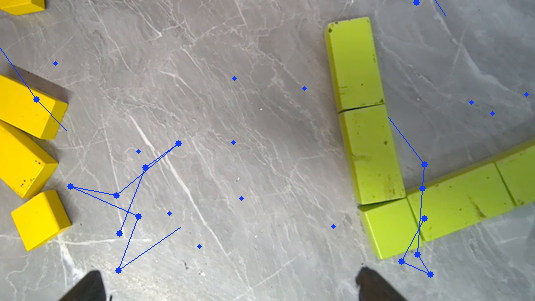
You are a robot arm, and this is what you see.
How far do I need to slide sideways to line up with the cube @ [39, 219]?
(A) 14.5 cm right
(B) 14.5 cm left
(B)
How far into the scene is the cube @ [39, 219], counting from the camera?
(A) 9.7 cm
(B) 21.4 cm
(B)
